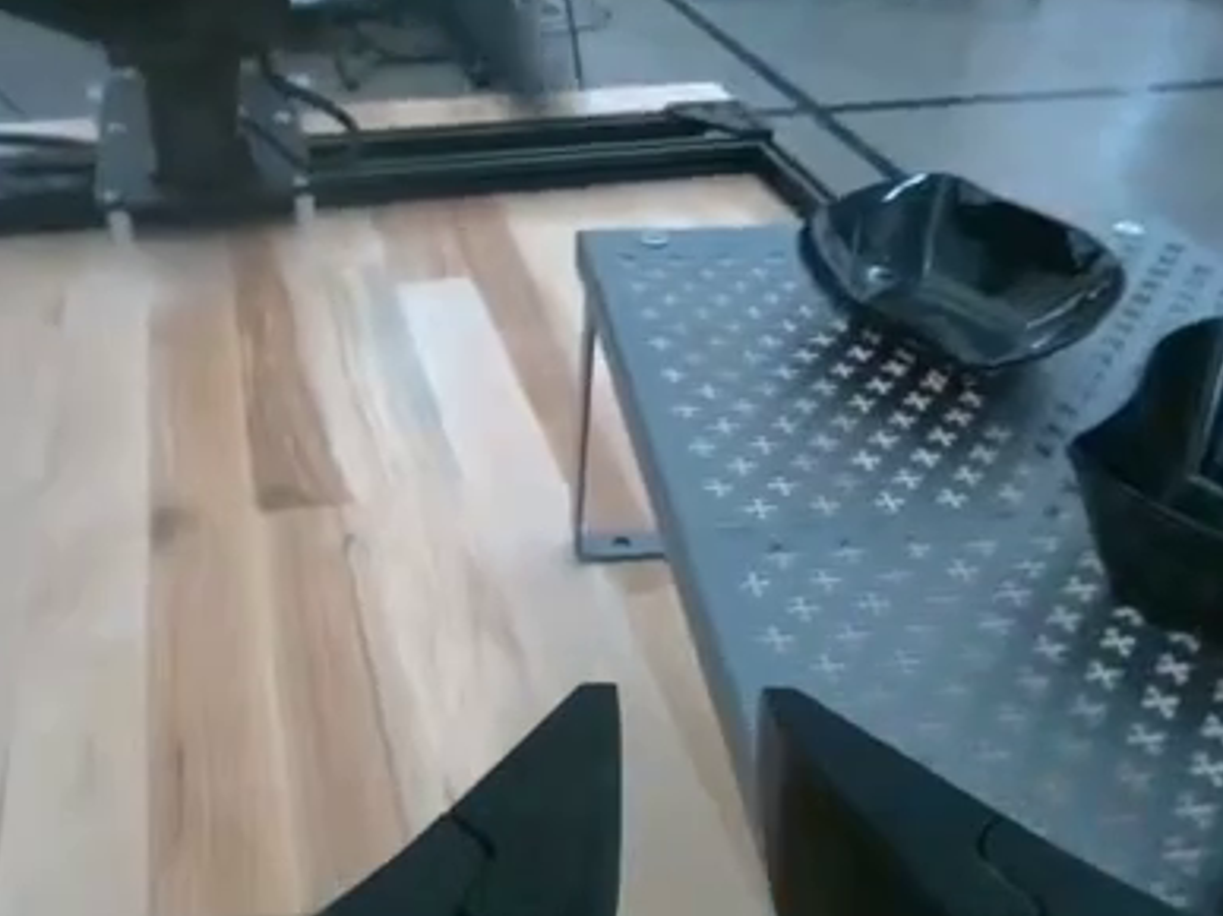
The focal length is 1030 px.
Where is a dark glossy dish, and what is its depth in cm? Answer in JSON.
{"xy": [965, 273], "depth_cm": 29.6}
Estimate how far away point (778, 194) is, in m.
0.704
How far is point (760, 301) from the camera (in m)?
0.308
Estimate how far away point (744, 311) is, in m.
0.303
